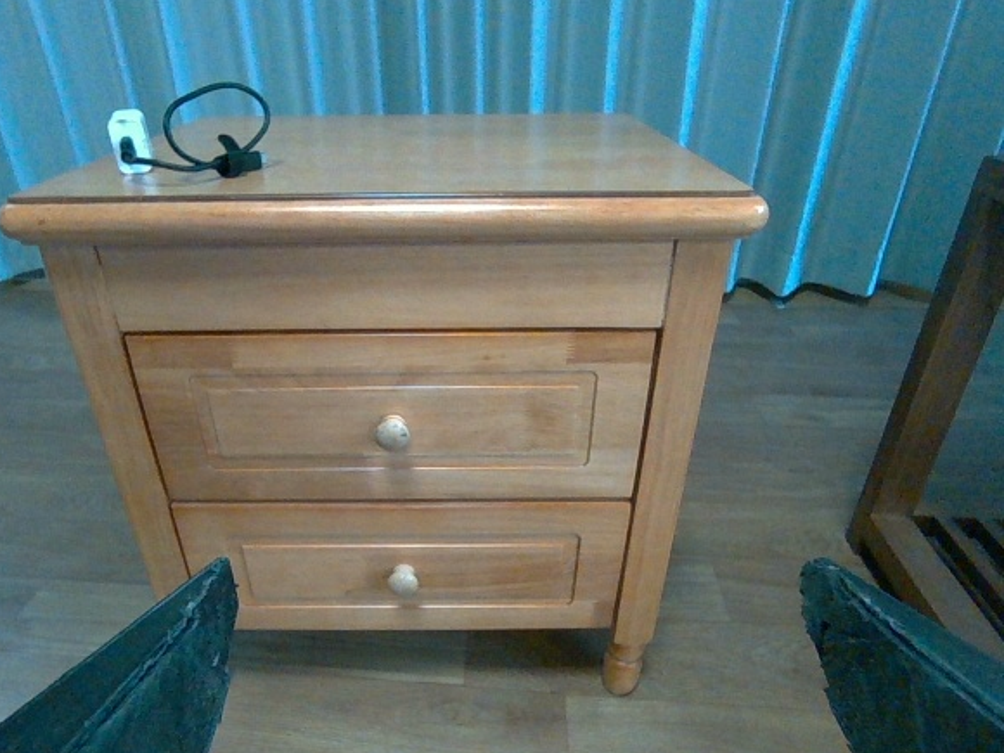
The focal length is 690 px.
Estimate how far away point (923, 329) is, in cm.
74.7
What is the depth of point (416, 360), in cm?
48.1
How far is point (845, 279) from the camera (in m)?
1.661
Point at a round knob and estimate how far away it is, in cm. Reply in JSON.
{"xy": [402, 580], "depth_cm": 57.8}
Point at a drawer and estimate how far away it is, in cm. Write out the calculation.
Position in the image: (255, 416)
Endpoints: (146, 417), (643, 414)
Size in pixels = sqrt((643 - 146)^2 + (417 - 414)^2) = 497 px
Actual size ≈ 36.6 cm
Distance from the camera = focal length * actual size / size in pixels = 690 * 36.6 / 497 = 50.8 cm
